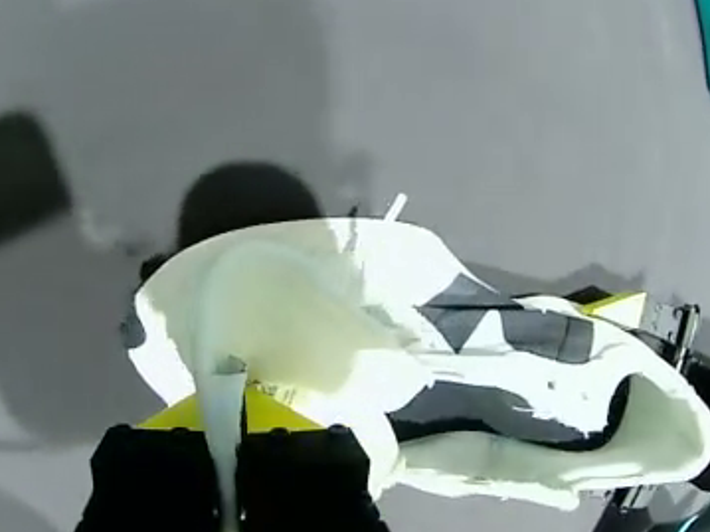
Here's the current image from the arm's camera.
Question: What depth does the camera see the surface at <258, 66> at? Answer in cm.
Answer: about 18.1 cm

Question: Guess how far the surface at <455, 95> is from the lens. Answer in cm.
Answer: about 20.6 cm

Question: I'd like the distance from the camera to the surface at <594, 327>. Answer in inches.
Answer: about 8.5 in

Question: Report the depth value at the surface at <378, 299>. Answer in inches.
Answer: about 7.5 in

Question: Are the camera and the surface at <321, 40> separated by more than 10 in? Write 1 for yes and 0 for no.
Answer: 0

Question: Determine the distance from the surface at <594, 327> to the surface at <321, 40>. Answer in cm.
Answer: about 21.6 cm

